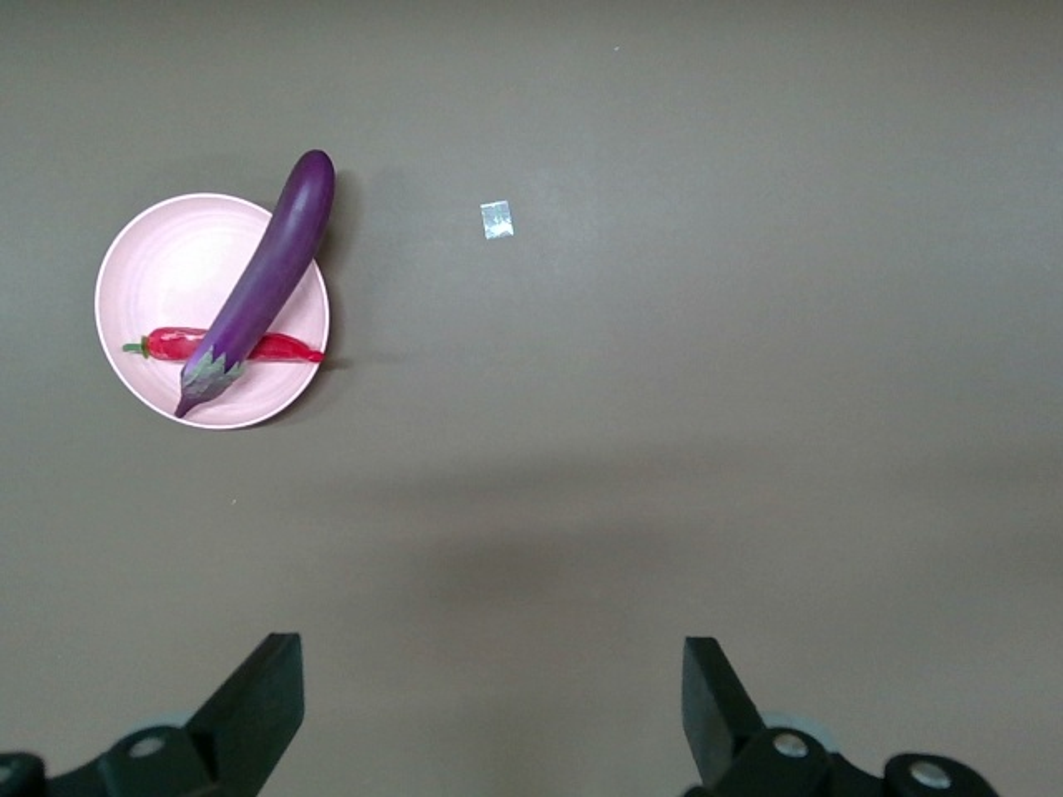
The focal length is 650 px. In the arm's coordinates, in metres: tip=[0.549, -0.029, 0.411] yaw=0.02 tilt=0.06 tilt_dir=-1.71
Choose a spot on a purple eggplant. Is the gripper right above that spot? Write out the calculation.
Purple eggplant: pixel (278, 264)
Spot straight below the gripper: (530, 405)
Offset right in the image ≈ -0.194 m
Offset up in the image ≈ 0.124 m
Image right, in the arm's axes = (cos(yaw), sin(yaw)) = (cos(0.02), sin(0.02)) = (1.000, 0.020)
Image up, in the arm's axes = (-sin(yaw), cos(yaw)) = (-0.020, 1.000)
Move = offset right × image right + offset up × image up = -0.194 × (1.000, 0.020) + 0.124 × (-0.020, 1.000) = (-0.196, 0.120) m
Goal = tip + move = (0.549, -0.029) + (-0.196, 0.120) = (0.353, 0.091) m
Distance to move = √((-0.196)² + 0.120²) = 0.230 m
Lined up (within 0.02 m)? 0.230 ≥ 0.02, so no
